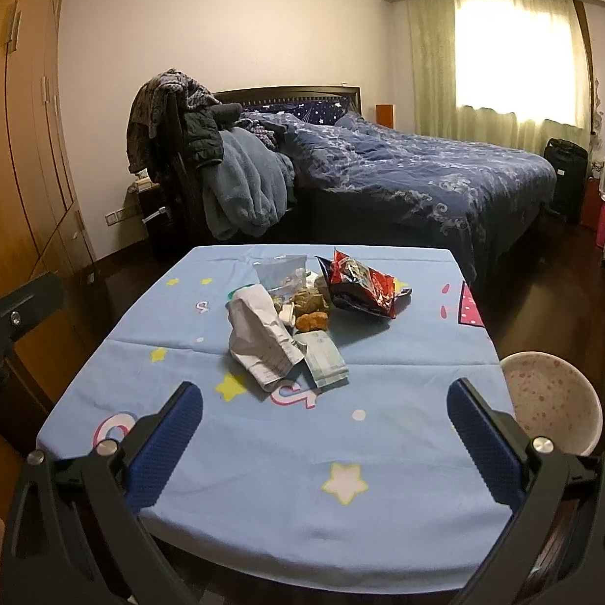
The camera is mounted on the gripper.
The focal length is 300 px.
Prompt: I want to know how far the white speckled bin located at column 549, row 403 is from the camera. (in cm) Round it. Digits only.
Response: 42

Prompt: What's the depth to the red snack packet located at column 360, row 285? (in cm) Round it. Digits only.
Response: 39

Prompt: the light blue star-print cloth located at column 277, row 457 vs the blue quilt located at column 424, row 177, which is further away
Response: blue quilt

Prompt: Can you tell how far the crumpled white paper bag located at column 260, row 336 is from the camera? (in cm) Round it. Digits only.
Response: 33

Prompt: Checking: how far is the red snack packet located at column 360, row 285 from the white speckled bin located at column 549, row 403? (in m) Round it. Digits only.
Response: 0.43

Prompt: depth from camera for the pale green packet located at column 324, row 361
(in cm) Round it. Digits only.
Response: 32

